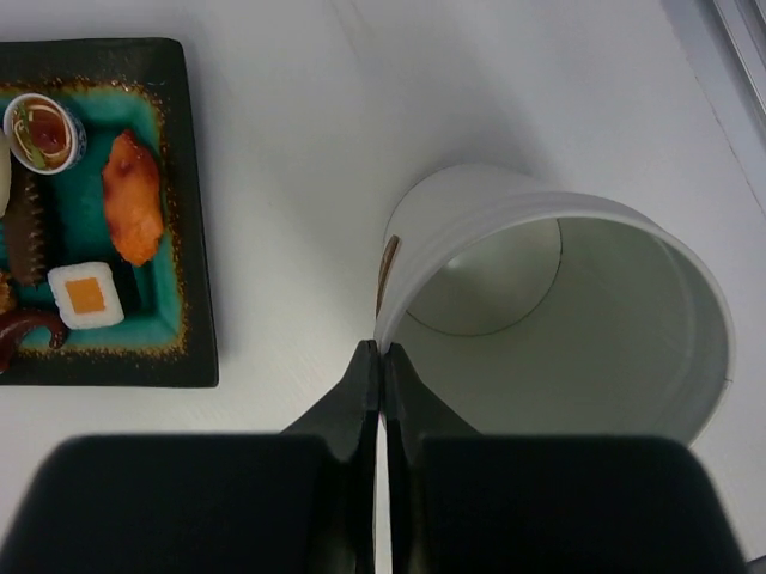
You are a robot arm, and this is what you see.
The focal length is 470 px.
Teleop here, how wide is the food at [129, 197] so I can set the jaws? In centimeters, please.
3.2
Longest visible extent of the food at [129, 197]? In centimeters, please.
7.8
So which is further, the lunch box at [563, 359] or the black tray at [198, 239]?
black tray
